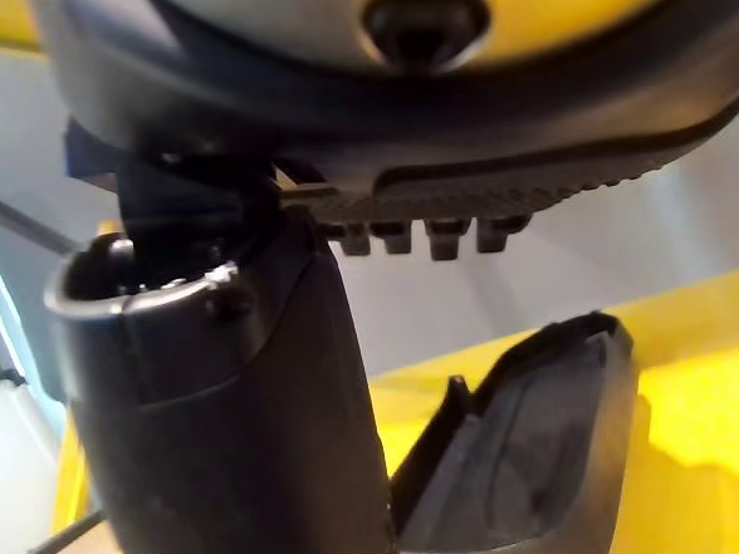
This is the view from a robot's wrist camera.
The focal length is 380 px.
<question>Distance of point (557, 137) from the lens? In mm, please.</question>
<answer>54</answer>
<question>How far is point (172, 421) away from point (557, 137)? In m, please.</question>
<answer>0.067</answer>
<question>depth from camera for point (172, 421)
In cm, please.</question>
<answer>5.3</answer>
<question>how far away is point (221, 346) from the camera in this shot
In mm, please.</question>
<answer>53</answer>
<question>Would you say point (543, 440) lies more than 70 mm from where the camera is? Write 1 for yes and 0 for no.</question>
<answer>1</answer>
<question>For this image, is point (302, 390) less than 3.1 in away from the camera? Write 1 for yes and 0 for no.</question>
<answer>1</answer>
